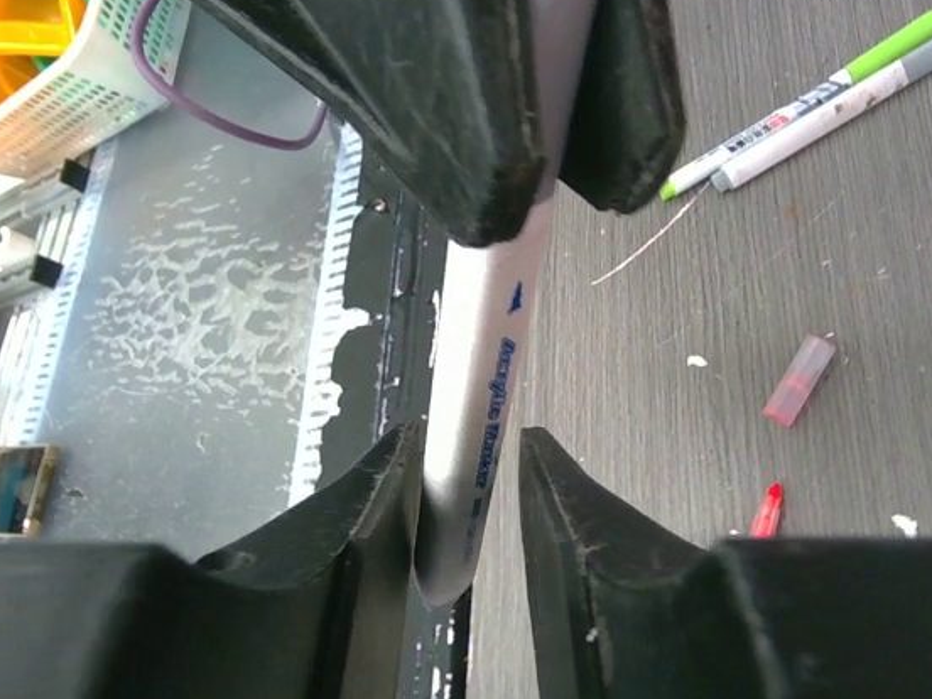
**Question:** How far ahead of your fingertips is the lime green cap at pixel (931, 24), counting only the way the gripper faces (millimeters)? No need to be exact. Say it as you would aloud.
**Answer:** Two hundred twenty-one millimetres

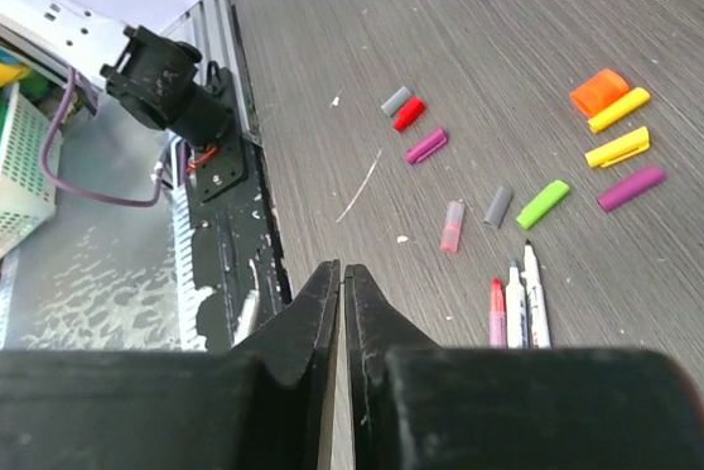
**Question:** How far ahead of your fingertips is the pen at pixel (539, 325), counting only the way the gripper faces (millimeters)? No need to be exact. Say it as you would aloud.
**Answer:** Sixty-seven millimetres

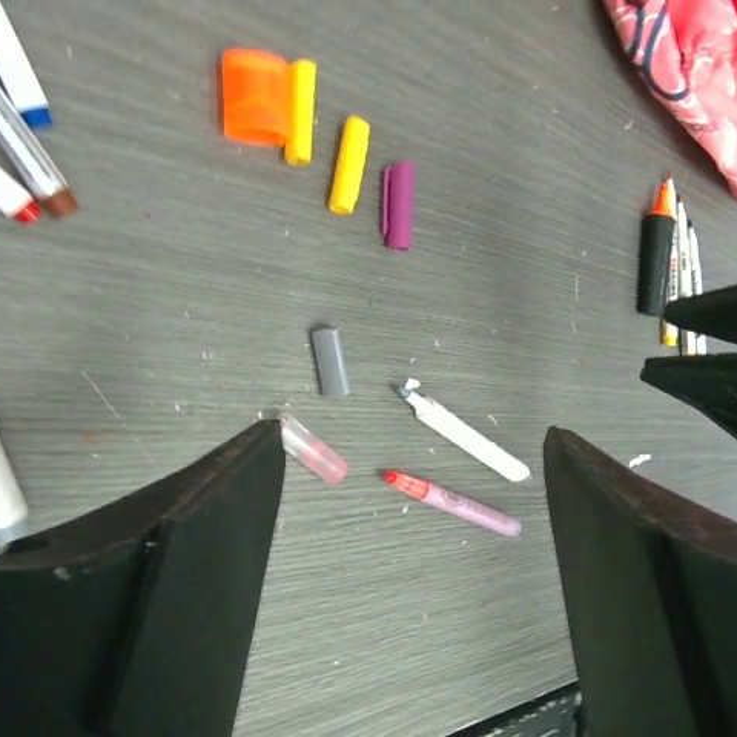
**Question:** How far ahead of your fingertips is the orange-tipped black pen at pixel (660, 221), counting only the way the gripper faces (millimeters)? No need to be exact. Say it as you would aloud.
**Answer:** Two hundred eighty-four millimetres

